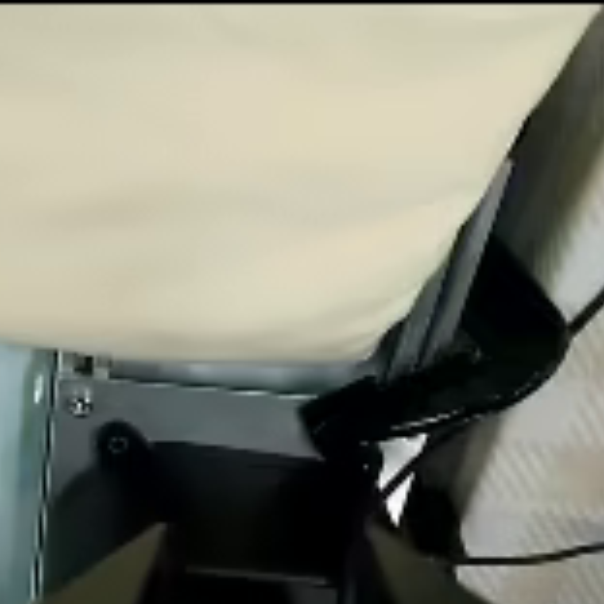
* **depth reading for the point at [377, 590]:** 169 mm
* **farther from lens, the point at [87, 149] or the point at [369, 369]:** the point at [369, 369]
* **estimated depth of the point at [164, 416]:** 398 mm
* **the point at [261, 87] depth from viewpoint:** 306 mm
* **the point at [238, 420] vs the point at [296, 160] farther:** the point at [238, 420]
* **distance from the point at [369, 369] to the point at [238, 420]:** 65 mm
